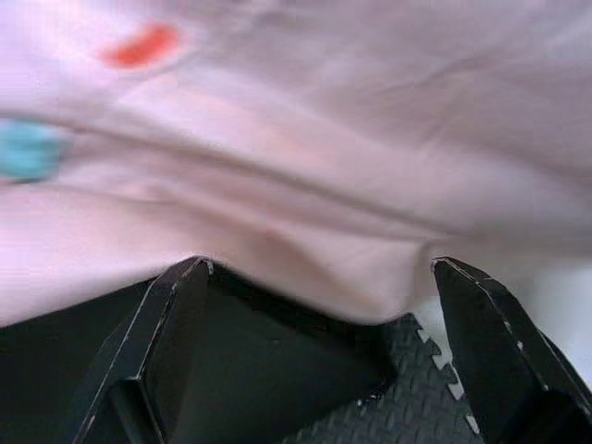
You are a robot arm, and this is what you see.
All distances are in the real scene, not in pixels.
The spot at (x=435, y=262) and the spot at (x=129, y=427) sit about 3.5 inches from each other.
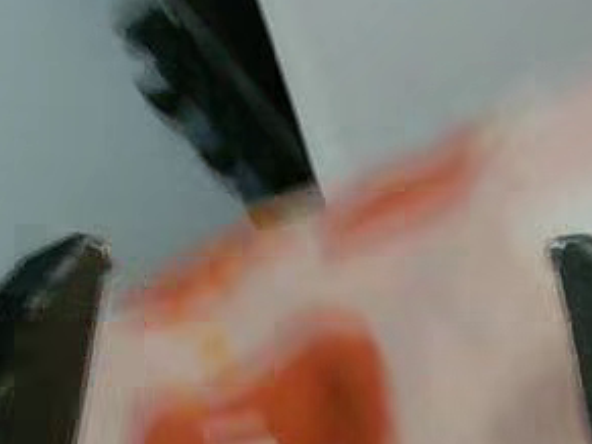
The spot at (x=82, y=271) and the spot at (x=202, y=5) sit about 14.3 inches from each other.
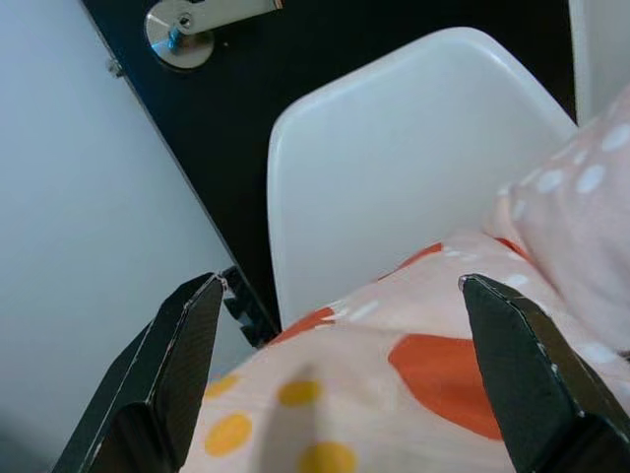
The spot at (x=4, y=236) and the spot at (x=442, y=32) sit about 22.9 inches from each other.
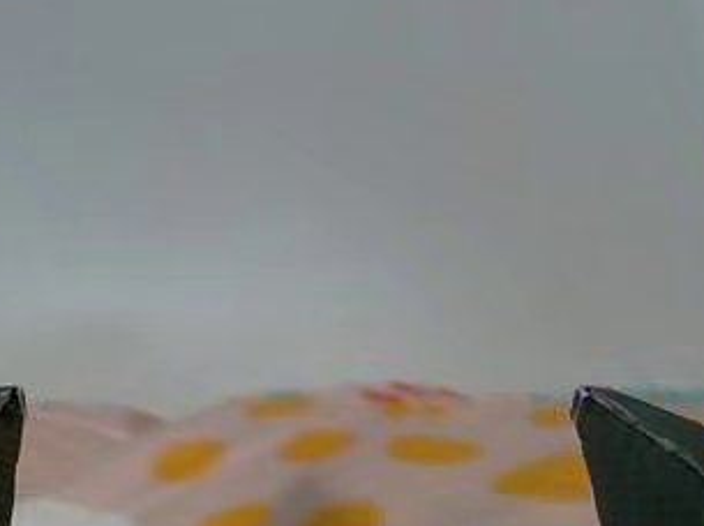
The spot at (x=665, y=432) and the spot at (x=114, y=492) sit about 4.6 inches from each other.
